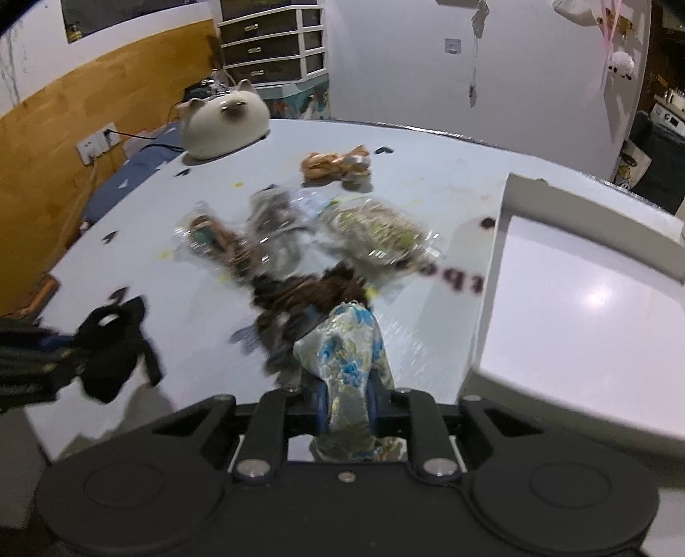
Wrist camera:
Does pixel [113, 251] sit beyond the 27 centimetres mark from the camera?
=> Yes.
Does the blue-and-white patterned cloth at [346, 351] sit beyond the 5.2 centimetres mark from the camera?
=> Yes.
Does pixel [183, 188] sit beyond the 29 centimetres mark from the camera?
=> Yes.
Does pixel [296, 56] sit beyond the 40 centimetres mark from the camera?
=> Yes.
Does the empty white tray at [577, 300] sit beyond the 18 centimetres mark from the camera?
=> Yes.
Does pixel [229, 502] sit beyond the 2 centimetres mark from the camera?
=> Yes.
